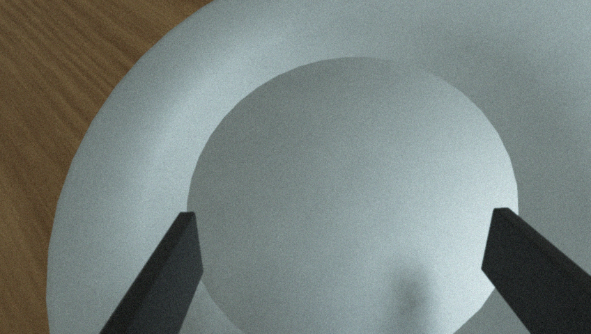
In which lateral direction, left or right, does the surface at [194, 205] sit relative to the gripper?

left

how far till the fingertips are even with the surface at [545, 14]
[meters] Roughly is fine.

0.07 m

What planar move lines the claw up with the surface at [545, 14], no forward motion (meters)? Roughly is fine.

right: 0.08 m; up: 0.06 m

